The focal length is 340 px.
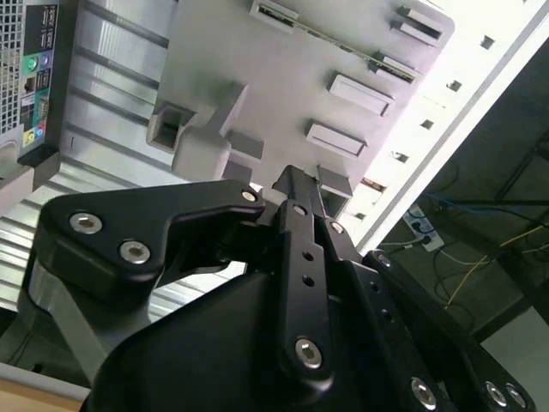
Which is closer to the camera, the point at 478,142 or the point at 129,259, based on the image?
the point at 129,259

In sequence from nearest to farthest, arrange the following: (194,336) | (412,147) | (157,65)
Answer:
1. (194,336)
2. (157,65)
3. (412,147)

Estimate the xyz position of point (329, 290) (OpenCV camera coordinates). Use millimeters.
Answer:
(18, 27, 107)

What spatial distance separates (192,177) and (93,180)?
0.757 ft

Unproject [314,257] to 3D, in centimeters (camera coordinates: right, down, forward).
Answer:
(1.2, 1.5, 9.7)

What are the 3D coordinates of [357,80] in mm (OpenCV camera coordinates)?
(74, -109, 300)

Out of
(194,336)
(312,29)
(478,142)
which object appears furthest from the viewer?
(478,142)

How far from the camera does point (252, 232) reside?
113 mm

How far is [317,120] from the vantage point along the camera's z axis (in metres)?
0.321

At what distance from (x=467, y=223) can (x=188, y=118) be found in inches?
51.66

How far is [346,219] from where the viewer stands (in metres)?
0.388

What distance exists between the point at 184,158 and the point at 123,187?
0.219 m

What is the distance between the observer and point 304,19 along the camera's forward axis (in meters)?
0.277

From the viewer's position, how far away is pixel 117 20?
0.290 meters

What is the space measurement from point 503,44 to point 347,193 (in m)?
0.183

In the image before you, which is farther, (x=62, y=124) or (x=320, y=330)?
(x=62, y=124)

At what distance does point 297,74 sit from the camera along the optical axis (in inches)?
11.83

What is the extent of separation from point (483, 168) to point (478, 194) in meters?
0.105

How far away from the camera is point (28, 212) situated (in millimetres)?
402

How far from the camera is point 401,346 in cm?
7.6

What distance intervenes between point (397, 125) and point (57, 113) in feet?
1.061

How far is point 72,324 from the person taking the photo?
0.227 feet

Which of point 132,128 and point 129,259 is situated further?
point 132,128
